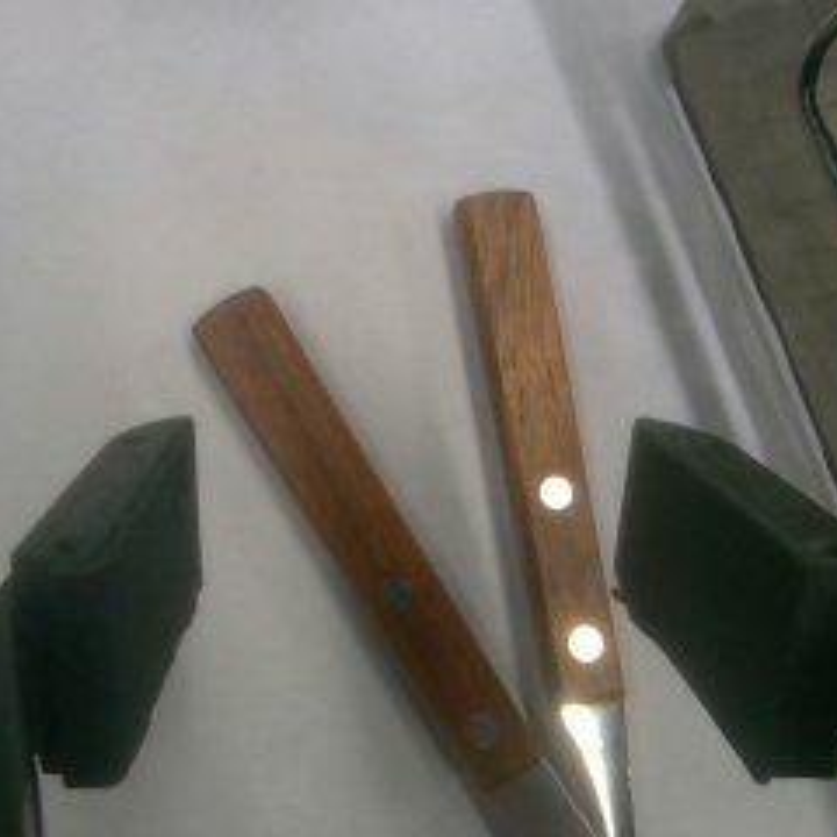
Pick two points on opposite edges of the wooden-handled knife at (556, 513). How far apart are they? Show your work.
Actual size ~ 1.4 cm
Opposite edges: (513, 522), (591, 507)
Size in the image = sqrt((591 - 513)**2 + (522 - 507)**2) = 79 px
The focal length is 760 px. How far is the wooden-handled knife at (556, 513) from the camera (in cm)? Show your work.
Distance = focal length * actual size / size in the image = 760 * 1.4 / 79 = 13.5 cm
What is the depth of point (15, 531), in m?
0.141
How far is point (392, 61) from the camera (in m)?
0.164
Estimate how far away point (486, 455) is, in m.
0.150
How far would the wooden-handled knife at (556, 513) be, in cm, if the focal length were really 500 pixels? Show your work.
Distance = focal length * actual size / size in the image = 500 * 1.4 / 79 = 8.9 cm
